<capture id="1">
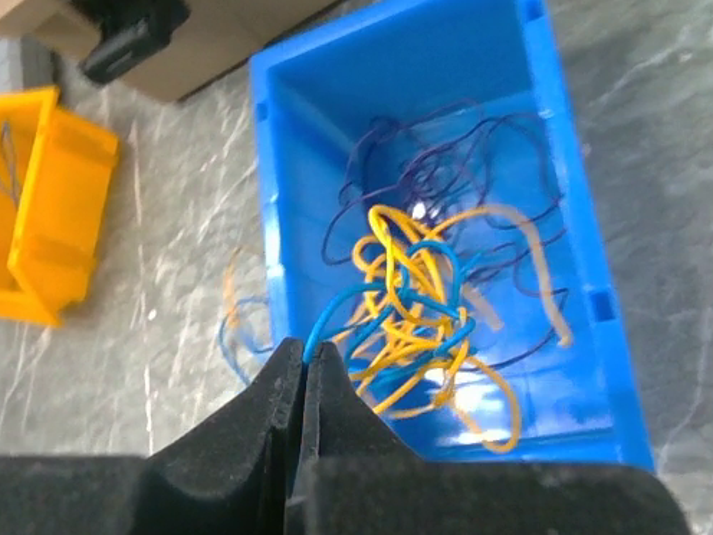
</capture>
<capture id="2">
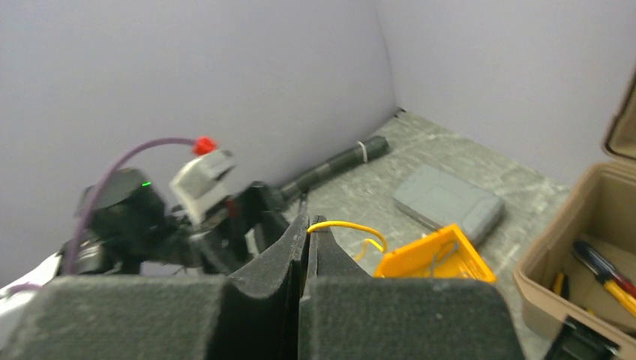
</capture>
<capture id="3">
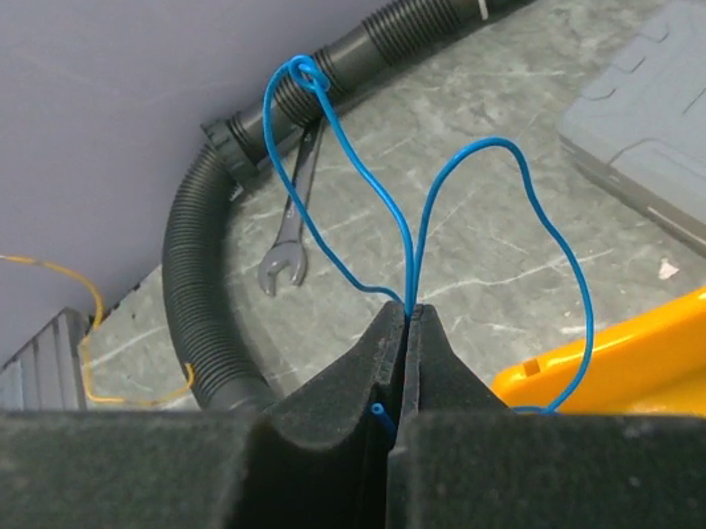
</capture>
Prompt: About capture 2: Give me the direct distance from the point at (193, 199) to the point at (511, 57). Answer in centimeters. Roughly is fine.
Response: I'd say 58 cm.

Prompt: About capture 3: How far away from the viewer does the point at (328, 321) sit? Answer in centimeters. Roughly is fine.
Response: The point at (328, 321) sits about 43 cm away.

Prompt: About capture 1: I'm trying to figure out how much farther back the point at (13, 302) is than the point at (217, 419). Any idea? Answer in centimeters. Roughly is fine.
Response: 40 cm more distance.

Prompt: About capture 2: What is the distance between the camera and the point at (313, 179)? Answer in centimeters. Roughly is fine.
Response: 85 cm.

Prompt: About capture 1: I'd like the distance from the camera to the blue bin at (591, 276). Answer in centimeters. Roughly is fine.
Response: It's about 24 cm away.

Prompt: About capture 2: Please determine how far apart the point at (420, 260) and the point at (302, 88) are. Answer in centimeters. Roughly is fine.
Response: I get 47 cm.

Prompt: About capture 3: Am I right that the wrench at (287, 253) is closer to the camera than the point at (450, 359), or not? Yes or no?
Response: no

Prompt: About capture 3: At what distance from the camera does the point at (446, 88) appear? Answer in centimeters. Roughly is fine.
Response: About 46 cm from the camera.

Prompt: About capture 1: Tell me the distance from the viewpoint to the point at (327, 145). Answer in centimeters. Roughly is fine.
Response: The depth is 38 cm.

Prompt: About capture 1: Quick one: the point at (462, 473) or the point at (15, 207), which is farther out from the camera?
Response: The point at (15, 207).

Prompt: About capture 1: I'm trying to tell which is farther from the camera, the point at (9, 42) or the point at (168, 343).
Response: The point at (9, 42), by depth.

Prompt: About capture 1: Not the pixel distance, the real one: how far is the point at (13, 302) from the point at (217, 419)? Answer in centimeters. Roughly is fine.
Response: Best guess: 47 cm.

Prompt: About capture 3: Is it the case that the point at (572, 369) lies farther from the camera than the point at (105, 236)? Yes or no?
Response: no

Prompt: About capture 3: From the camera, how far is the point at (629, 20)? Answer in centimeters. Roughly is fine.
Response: Around 39 cm.

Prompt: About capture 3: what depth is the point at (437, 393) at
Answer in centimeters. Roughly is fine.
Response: 9 cm, roughly.

